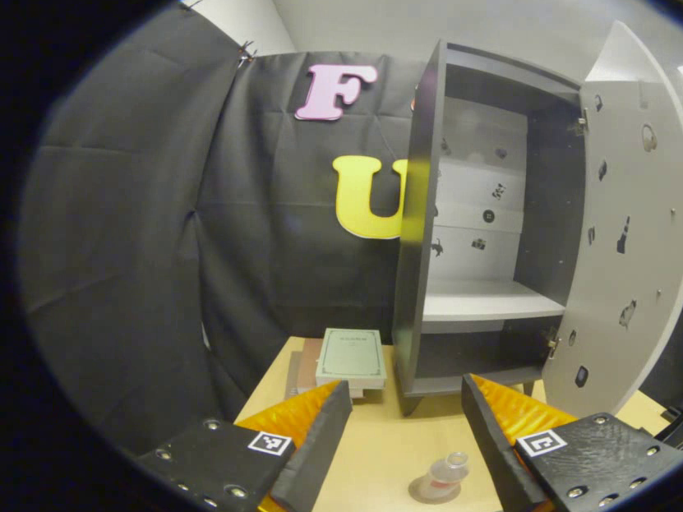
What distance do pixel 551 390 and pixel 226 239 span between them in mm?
1172

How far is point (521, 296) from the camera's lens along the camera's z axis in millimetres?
556

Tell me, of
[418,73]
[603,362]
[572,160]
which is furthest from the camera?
[418,73]

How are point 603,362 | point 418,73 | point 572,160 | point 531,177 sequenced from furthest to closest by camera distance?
point 418,73 → point 531,177 → point 572,160 → point 603,362

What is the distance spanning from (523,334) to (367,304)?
1.877 feet

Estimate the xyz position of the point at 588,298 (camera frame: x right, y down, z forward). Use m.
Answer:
(0.501, 0.109, 0.358)

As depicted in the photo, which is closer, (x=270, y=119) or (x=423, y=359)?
(x=423, y=359)

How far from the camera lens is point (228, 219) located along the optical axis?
933mm

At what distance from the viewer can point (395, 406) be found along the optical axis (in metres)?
0.604

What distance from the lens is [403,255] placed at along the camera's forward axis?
0.684 metres

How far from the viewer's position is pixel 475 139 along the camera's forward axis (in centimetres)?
65.5

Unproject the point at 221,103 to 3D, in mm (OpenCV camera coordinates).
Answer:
(-564, -703, 852)

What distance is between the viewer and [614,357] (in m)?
0.240

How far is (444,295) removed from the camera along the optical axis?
592mm

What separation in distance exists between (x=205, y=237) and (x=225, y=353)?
1.843 ft

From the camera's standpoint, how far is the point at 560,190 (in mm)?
478

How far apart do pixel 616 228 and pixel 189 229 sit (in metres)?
1.237

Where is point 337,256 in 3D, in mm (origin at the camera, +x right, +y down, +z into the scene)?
(-16, 3, 946)

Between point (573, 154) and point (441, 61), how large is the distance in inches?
16.25

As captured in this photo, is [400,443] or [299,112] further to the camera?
[299,112]

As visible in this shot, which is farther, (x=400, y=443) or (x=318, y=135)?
(x=318, y=135)

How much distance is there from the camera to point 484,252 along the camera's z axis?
2.341 feet

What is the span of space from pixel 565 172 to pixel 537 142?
0.653 ft
